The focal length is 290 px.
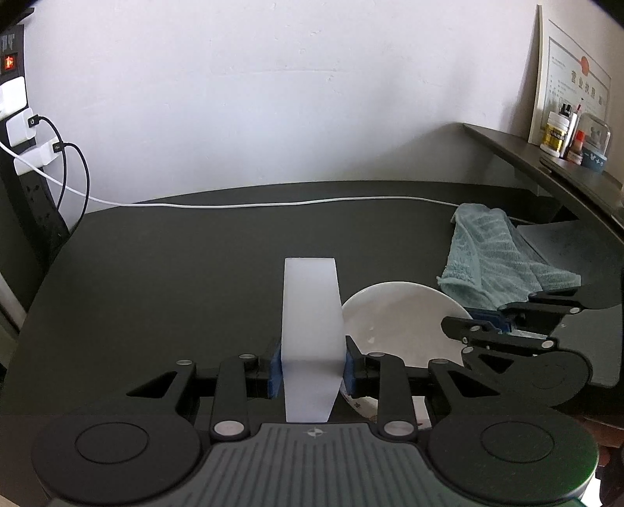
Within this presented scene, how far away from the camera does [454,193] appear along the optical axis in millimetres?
487

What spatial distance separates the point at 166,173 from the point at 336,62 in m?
0.318

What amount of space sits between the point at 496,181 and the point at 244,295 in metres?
0.587

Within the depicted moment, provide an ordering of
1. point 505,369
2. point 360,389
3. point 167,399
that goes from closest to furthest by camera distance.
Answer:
point 167,399
point 360,389
point 505,369

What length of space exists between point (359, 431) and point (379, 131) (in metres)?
0.471

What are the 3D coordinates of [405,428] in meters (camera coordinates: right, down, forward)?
(0.021, 0.037, 0.057)

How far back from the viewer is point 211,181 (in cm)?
43.7

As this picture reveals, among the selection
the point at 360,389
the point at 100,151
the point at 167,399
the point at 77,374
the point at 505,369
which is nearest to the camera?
the point at 167,399

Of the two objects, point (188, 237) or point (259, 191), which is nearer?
point (188, 237)

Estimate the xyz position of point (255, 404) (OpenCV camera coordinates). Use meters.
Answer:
(-0.042, 0.097, 0.186)

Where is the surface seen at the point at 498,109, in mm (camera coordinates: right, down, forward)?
(362, -314, 424)

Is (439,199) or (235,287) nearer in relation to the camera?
(235,287)

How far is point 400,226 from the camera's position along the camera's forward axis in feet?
1.260

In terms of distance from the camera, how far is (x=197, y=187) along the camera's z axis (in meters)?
0.437

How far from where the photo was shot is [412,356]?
216mm

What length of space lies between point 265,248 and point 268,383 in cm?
25.0

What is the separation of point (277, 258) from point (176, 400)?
0.259 m

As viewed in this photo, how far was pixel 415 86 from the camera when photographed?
0.389 m

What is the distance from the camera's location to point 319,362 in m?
0.114

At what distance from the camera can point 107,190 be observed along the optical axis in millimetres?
396

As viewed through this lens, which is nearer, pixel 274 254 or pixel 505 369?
pixel 505 369

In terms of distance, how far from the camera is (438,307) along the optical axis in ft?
0.699

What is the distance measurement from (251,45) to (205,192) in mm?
245
